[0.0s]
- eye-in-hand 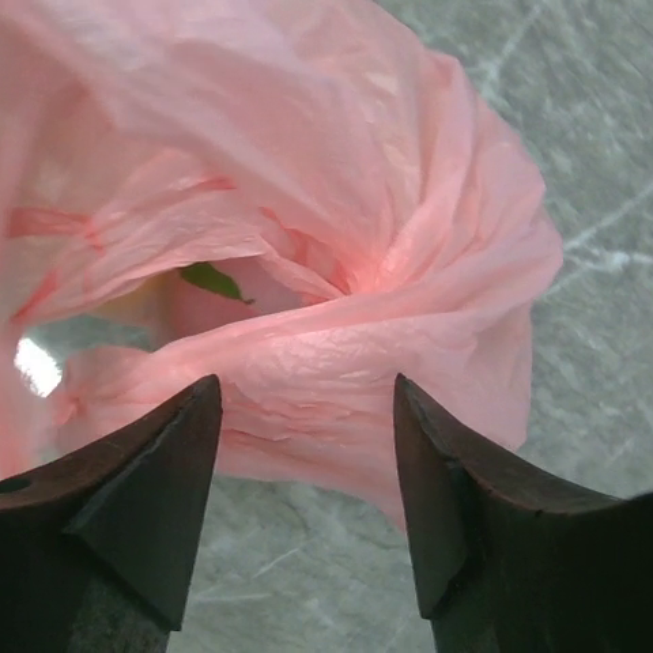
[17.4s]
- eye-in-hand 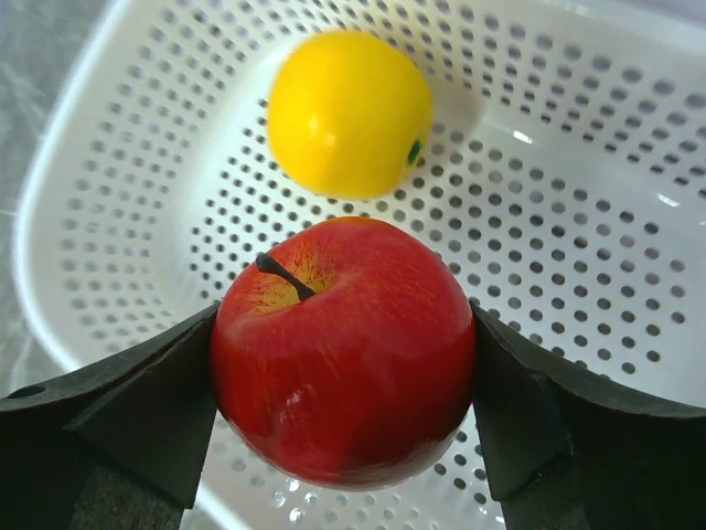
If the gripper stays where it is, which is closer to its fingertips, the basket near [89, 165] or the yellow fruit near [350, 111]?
The yellow fruit

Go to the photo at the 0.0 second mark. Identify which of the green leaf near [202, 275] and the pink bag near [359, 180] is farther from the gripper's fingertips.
The green leaf

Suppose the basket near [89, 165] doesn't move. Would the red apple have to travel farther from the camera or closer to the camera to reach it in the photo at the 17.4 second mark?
Farther

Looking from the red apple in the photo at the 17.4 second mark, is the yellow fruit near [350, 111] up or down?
Up

